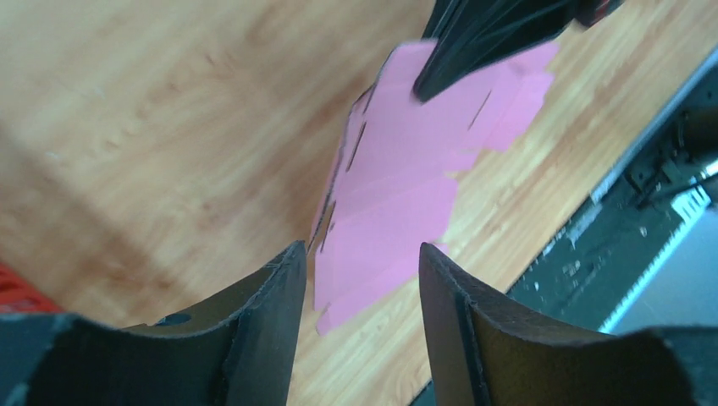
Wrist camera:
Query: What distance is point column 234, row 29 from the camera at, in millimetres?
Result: Roughly 327mm.
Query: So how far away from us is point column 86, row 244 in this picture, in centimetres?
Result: Its depth is about 31cm.
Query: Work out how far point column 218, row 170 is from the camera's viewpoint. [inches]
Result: About 13in.
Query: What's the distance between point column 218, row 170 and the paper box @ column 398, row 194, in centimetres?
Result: Looks like 16cm.
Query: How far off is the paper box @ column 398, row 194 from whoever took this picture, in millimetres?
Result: Depth: 284mm.
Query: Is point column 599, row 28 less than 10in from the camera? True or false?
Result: false
